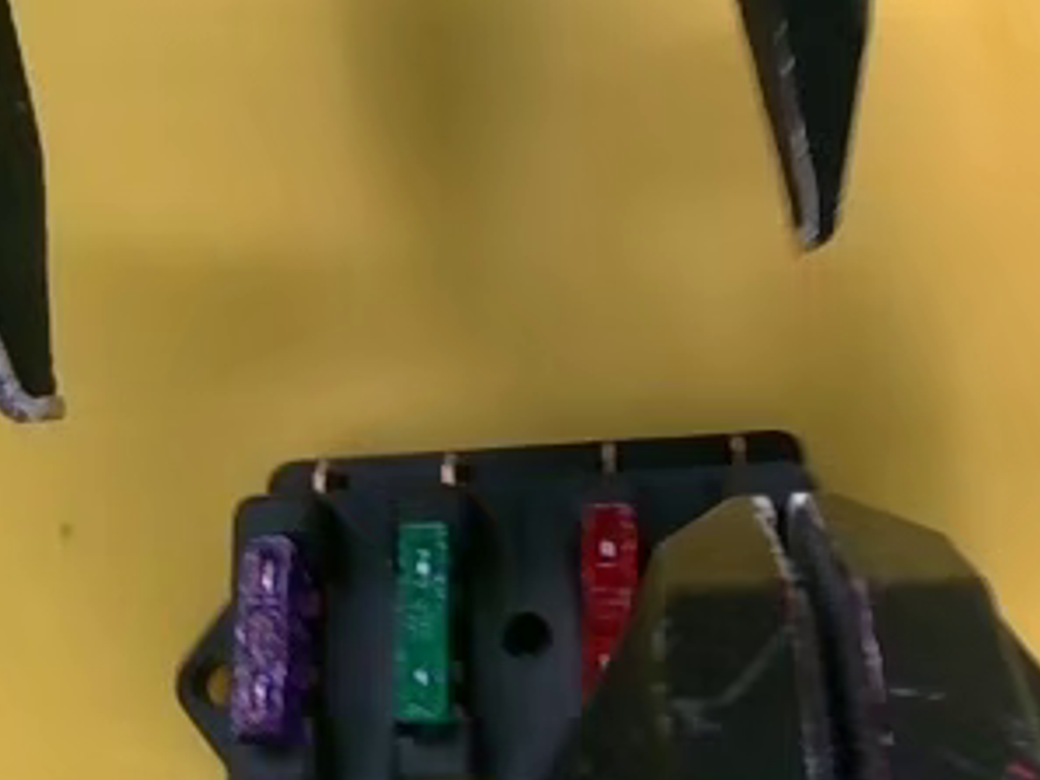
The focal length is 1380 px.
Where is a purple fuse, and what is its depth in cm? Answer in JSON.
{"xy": [281, 603], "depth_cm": 14.3}
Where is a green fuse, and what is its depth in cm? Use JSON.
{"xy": [421, 631], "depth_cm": 14.3}
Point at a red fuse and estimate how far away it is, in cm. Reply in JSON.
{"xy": [607, 522], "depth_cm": 14.8}
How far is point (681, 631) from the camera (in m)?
0.074
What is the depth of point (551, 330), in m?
0.173
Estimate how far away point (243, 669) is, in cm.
14.2
